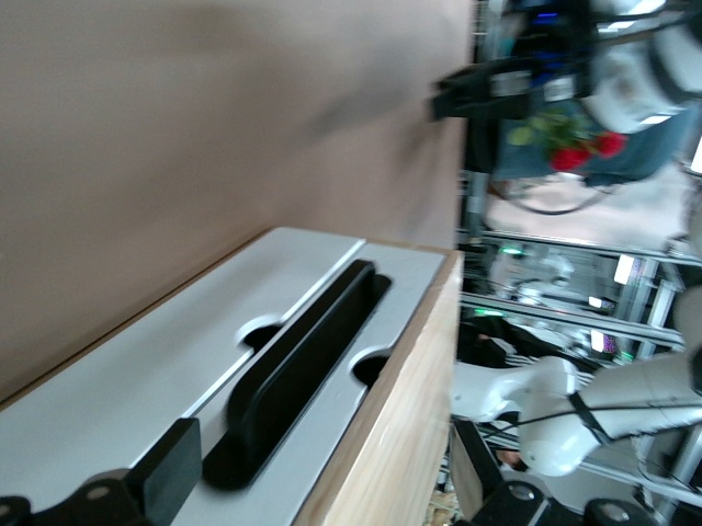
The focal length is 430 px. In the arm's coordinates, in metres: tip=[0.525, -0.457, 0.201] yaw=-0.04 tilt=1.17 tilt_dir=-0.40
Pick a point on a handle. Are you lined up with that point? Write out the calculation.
Handle: at (297, 374)
Spot straight below the gripper: (8, 321)
Error right in the image: about 0.048 m
Error up in the image: about -0.022 m
Image right, in the arm's axes = (cos(yaw), sin(yaw)) = (cos(-0.04), sin(-0.04)) = (0.999, -0.040)
Image up, in the arm's axes = (-sin(yaw), cos(yaw)) = (0.040, 0.999)
Move = error right * image right + error up * image up = 0.048 * (0.999, -0.040) + (-0.022) * (0.040, 0.999) = (0.047, -0.024) m
Target = tip + move = (0.525, -0.457) + (0.047, -0.024) = (0.572, -0.481) m
Length of the move = sqrt(0.047^2 + (-0.024)^2) = 0.053 m
Lined up (within 0.02 m)? 0.053 >= 0.02, so no
